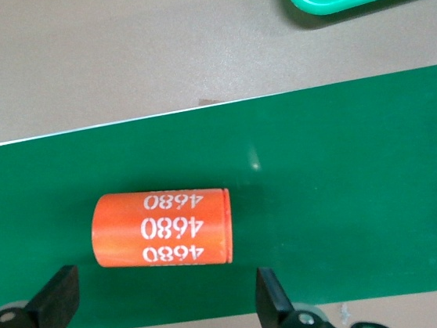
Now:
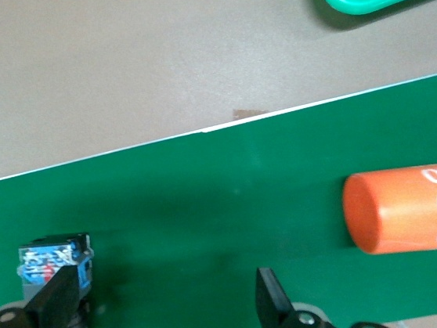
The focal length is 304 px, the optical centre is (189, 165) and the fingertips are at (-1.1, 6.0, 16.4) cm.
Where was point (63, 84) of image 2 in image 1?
[35, 63]
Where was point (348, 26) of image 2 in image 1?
[313, 25]
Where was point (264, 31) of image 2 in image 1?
[232, 25]
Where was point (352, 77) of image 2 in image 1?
[314, 75]
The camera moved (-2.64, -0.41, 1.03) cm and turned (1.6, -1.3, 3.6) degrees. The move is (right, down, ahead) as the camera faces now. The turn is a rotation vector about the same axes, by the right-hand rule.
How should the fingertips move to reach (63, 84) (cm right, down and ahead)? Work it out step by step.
Same point in image 1: (35, 63)
Lens distortion: small
Without the rotation = (35, 63) rotated by (-1.6, 1.3, -3.6) degrees = (39, 83)
Shift in x = 39 - 63 = -24 px
Pixels from centre = 39 - 189 = -150 px
Depth = (focal length * move right - pixels from centre * move ahead) / shift = (304 * (-2.64) - (-150) * 1.03) / (-24) = (-802.56 - (-154.5)) / (-24) = -648.06 / (-24) = 27.0 cm
Right of the camera ~ -11.3 cm
Down from the camera ~ -7.3 cm
Offset = (right, down, depth) - fingertips = (-11.3, -7.3, 27.0) - (-1.1, 6.0, 16.4) = (-10.2, -13.3, 10.6) cm
Would the fingertips close on that exact spot? no
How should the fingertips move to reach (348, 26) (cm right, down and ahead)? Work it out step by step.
Same point in image 1: (313, 25)
Lens distortion: small
Without the rotation = (313, 25) rotated by (-1.6, 1.3, -3.6) degrees = (311, 26)
Shift in x = 311 - 348 = -37 px
Pixels from centre = 311 - 189 = 122 px
Depth = (focal length * move right - pixels from centre * move ahead) / shift = (304 * (-2.64) - 122 * 1.03) / (-37) = (-802.56 - 125.66) / (-37) = -928.22 / (-37) = 25.1 cm
Right of the camera ~ 13.3 cm
Down from the camera ~ -11.7 cm
Offset = (right, down, depth) - fingertips = (13.3, -11.7, 25.1) - (-1.1, 6.0, 16.4) = (14.4, -17.7, 8.7) cm
Would the fingertips close on that exact spot? no
